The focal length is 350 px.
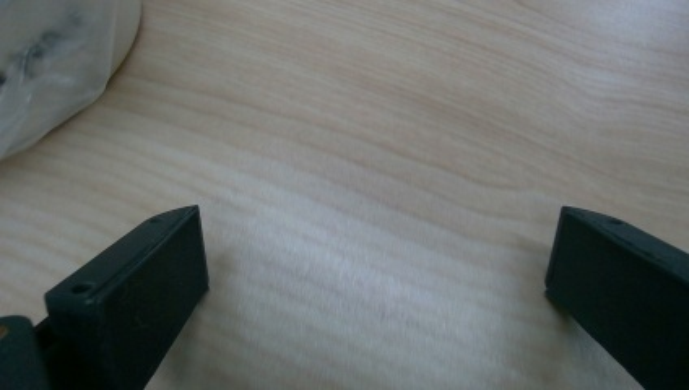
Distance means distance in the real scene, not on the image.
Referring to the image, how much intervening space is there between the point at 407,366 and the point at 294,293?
3.8cm

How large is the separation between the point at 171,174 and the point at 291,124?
0.046 m

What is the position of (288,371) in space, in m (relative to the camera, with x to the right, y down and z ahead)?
(-0.015, 0.049, 0.098)

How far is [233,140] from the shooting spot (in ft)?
0.426

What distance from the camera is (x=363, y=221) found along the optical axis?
0.116 m

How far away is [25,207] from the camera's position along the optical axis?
0.390 feet

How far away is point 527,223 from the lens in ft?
0.377

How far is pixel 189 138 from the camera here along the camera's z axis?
13.1 centimetres

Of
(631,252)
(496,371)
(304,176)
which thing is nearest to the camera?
(631,252)

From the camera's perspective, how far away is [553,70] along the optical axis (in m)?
0.143

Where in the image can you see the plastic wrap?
(56, 73)

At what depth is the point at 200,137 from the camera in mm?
131

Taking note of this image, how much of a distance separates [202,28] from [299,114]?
65mm

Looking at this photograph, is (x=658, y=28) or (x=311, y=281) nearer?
(x=311, y=281)

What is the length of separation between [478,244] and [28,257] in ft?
0.469

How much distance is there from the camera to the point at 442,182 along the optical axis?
0.122 meters

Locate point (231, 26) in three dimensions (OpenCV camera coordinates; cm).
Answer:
(-4.9, -7.4, 15.4)

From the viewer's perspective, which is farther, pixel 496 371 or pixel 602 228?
pixel 496 371
